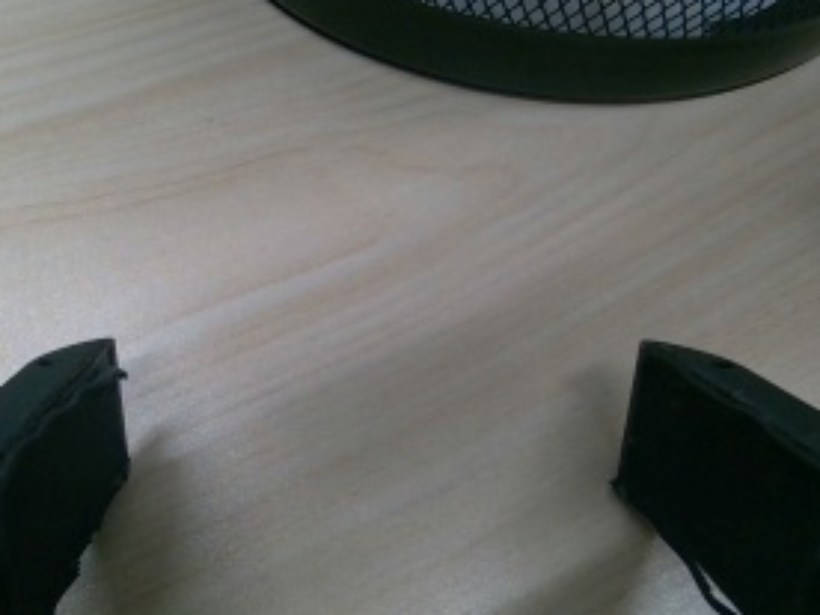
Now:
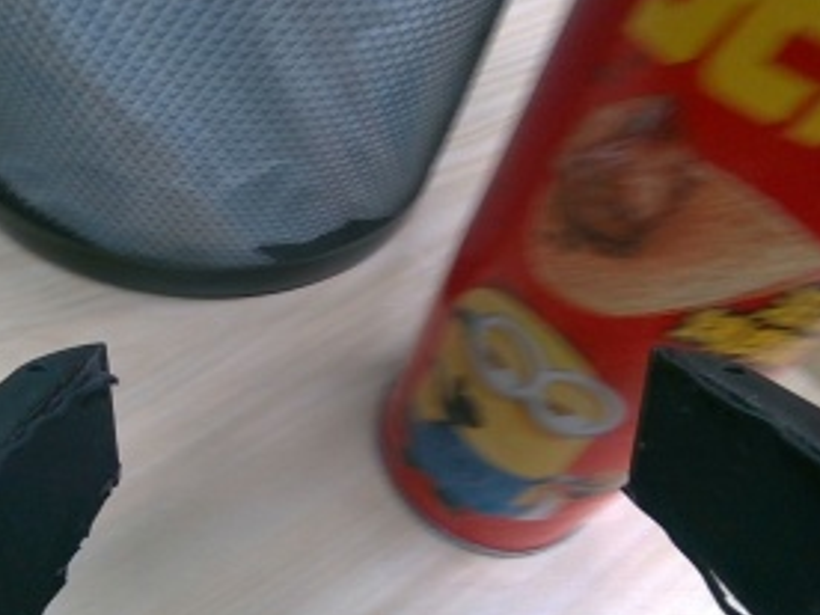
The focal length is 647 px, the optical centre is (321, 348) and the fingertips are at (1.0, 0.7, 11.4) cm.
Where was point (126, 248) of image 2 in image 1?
[489, 12]
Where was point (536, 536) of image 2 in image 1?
out of view
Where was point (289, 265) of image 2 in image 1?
[731, 47]
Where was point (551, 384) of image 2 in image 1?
out of view
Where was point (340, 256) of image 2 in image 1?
[802, 38]
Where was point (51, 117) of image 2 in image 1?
out of view
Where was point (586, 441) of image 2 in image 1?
out of view
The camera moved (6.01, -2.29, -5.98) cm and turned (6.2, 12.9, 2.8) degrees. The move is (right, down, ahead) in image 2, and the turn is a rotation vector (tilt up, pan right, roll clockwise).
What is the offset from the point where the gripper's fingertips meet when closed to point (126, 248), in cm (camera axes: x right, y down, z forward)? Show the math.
In image 1: (489, 12)
Lens distortion: small
Without the rotation = (489, 12) rotated by (-6.2, -12.9, -2.8) degrees = (322, 101)
Disparity in x = 322 − 126 = 196 px
Pixels from centre = 322 − 321 = 1 px
Depth = (focal length × move right − pixels from centre × move ahead) ÷ disparity = (647 × 6.01 − 1 × (-5.98)) ÷ 196 = (3888.47 − (-5.98)) ÷ 196 = 3894.45 ÷ 196 = 19.9 cm
Right of the camera = (x − centre x) × depth ÷ focal length = (126 − 321) × 19.9 ÷ 647 = -6.0 cm
Down from the camera = (y − centre y) × depth ÷ focal length = (248 − 348) × 19.9 ÷ 647 = -3.1 cm
From the fingertips = (right, down, depth) − fingertips = (-6.0, -3.1, 19.9) − (1.0, 0.7, 11.4) = (-7.0, -3.8, 8.5) cm
Between the fingers? no
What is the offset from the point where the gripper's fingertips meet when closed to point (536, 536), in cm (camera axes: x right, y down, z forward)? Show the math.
In image 1: out of view, so can't triangulate
Depth by eye ≈ 16.5 cm
Right of the camera = (x − centre x) × depth ÷ focal length = (536 − 321) × 16.5 ÷ 647 = 5.5 cm
Down from the camera = (y − centre y) × depth ÷ focal length = (536 − 348) × 16.5 ÷ 647 = 4.8 cm
From the fingertips = (right, down, depth) − fingertips = (5.5, 4.8, 16.5) − (1.0, 0.7, 11.4) = (4.5, 4.1, 5.1) cm
Between the fingers? no
